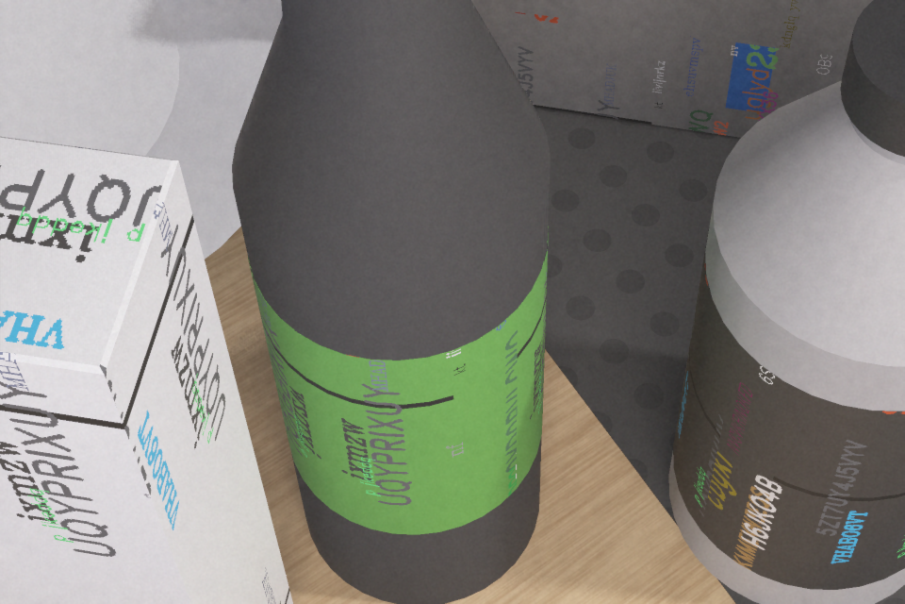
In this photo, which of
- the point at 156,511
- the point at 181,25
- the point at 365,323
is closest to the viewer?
the point at 156,511

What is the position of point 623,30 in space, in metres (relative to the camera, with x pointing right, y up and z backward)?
(0.047, 0.074, -0.473)

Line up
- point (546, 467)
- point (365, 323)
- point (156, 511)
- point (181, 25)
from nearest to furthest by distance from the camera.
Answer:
point (156, 511), point (365, 323), point (546, 467), point (181, 25)

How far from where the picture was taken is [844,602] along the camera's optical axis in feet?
1.355

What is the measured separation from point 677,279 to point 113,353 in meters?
0.251

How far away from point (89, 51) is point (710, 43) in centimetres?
18.7

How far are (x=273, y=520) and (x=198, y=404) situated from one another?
143mm

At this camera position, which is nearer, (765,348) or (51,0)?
(765,348)

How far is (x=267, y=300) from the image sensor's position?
33.4 centimetres

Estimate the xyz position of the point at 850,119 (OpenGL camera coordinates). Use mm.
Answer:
(71, 32, -307)

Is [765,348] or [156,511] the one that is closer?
[156,511]

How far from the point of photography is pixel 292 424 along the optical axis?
375 millimetres

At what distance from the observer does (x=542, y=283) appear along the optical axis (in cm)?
34.3

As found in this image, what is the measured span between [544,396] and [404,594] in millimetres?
69

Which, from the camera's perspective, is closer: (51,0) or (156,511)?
(156,511)

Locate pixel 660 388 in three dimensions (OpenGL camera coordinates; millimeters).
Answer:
(55, -23, -455)

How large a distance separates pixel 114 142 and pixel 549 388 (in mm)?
149

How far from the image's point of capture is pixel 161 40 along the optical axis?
522 millimetres

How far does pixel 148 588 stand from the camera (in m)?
0.311

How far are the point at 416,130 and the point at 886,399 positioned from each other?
0.362 ft

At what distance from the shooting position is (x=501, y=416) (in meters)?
0.360

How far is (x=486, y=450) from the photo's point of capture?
0.368m

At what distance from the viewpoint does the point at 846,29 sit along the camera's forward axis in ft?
1.490
